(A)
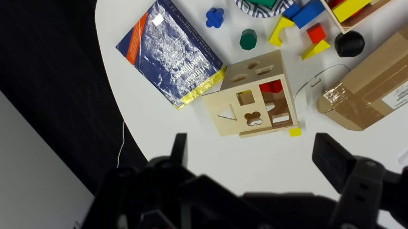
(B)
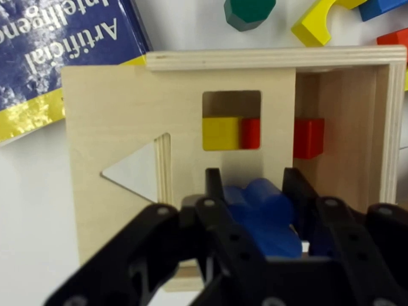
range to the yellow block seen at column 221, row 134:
273 mm
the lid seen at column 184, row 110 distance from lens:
178 mm
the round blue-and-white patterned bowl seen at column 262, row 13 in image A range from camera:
508 mm
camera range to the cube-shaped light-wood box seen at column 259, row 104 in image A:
528 mm
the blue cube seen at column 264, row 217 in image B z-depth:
154 mm
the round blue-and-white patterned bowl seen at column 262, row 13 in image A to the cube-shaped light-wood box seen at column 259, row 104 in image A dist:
198 mm
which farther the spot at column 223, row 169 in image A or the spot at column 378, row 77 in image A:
The spot at column 223, row 169 in image A
